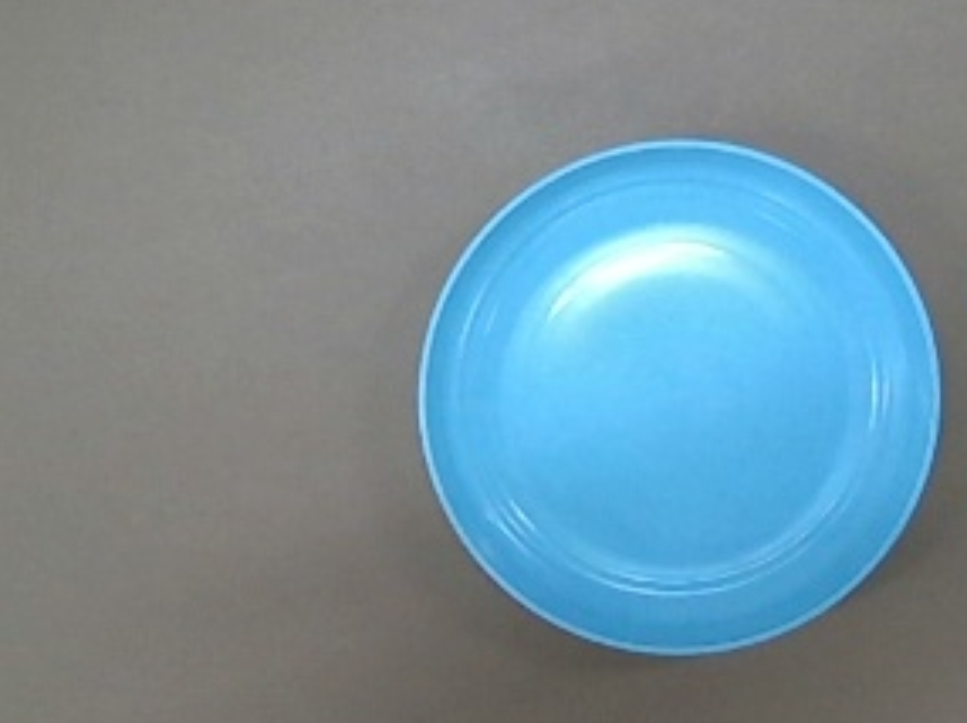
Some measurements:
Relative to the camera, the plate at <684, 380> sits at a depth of 51.9 centimetres.
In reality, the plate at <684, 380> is 19.8 centimetres wide.
